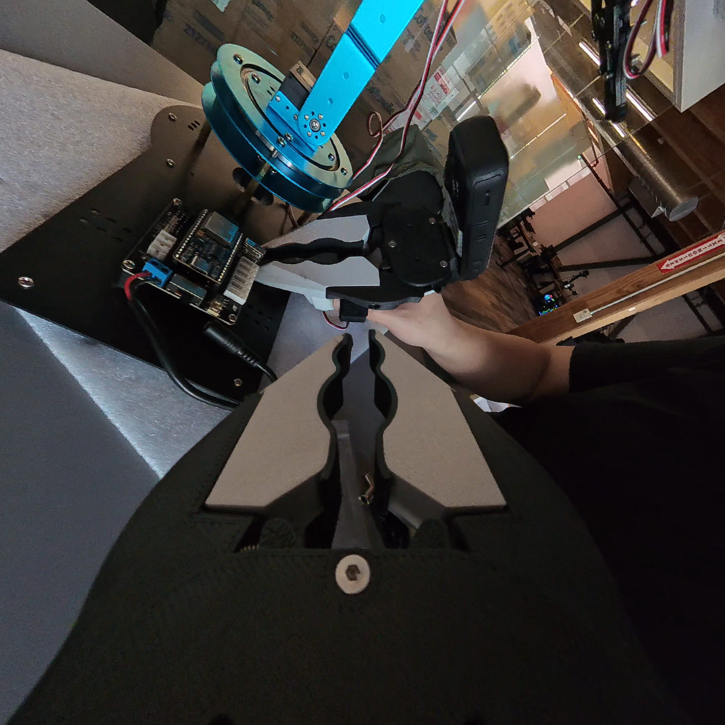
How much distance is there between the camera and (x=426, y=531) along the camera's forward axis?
0.194ft

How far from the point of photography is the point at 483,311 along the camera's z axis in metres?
4.32

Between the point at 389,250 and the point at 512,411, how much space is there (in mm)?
266

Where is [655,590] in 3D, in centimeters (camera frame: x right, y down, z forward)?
(19.1, 14.8, 19.8)

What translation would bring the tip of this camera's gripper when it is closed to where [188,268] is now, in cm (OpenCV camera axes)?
(-9.8, -3.9, 2.0)

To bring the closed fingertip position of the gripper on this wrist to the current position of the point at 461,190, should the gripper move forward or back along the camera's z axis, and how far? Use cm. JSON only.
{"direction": "forward", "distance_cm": 2.4}

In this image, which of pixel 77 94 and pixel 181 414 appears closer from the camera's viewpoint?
pixel 181 414

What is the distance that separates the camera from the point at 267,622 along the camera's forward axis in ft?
0.15

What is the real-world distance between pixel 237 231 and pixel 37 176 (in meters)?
0.10

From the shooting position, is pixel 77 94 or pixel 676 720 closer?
pixel 676 720

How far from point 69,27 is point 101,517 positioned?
0.34 meters

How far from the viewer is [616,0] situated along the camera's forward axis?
27.9 cm

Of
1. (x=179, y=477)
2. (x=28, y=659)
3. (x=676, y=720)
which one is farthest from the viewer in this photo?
(x=28, y=659)

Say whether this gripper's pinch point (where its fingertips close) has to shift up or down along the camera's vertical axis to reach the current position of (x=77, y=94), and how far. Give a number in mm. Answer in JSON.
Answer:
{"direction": "up", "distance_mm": 163}

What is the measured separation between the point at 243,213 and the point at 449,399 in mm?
249

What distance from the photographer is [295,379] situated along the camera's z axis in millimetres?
102

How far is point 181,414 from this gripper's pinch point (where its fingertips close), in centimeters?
11.1

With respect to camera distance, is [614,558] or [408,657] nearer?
[408,657]

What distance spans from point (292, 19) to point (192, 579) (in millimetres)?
2677

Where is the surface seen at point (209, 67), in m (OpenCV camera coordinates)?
(-0.941, -1.809, 1.864)

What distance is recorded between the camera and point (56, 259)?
150mm

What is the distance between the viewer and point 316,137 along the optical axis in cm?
22.6

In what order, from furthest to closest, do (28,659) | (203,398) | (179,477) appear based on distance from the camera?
1. (203,398)
2. (28,659)
3. (179,477)

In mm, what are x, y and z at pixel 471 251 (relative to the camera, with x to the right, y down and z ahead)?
(79, -80, 221)

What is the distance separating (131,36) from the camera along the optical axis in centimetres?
26.6

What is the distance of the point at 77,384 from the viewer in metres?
0.14

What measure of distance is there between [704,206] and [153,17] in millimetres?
6821
